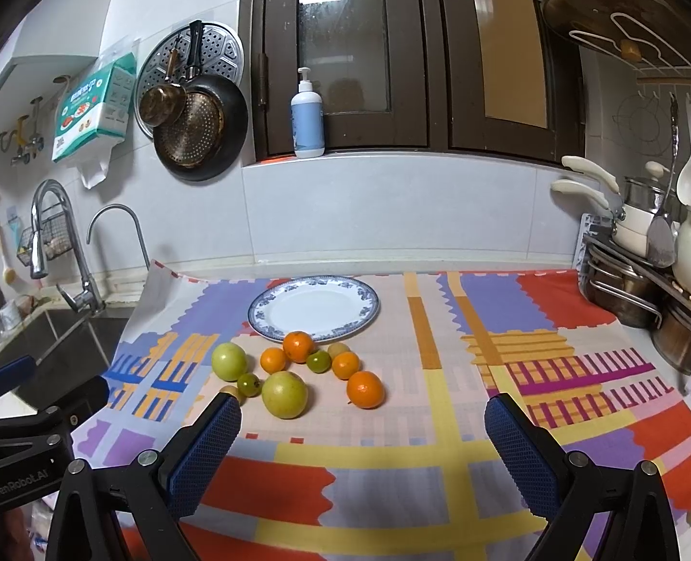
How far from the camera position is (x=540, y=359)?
337mm

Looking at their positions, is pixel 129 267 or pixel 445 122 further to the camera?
pixel 129 267

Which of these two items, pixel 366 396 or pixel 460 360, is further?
pixel 460 360

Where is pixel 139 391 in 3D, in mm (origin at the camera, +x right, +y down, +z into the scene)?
(-295, 147, 324)

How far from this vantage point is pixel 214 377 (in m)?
0.355

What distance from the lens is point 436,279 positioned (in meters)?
0.569

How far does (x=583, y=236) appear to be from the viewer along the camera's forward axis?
48.2 cm

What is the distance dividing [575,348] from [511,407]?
394mm

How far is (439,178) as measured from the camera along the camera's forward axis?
518mm

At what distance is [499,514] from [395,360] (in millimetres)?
233

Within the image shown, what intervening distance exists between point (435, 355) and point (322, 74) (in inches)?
23.25

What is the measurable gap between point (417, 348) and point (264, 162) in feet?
1.495

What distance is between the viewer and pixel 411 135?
551 mm

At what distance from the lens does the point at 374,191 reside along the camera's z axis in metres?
0.543

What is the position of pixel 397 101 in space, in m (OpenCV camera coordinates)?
(0.100, -0.370, 0.523)

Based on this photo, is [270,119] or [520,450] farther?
[270,119]

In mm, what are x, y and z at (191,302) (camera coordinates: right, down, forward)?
(-326, 40, 569)

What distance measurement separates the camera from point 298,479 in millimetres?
221

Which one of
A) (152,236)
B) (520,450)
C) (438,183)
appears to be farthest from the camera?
(152,236)

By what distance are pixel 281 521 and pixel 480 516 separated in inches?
6.54

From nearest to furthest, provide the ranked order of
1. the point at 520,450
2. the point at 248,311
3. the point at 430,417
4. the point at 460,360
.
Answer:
the point at 520,450 → the point at 430,417 → the point at 460,360 → the point at 248,311

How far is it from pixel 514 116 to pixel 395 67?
27.6 centimetres

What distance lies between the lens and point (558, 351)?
0.345m
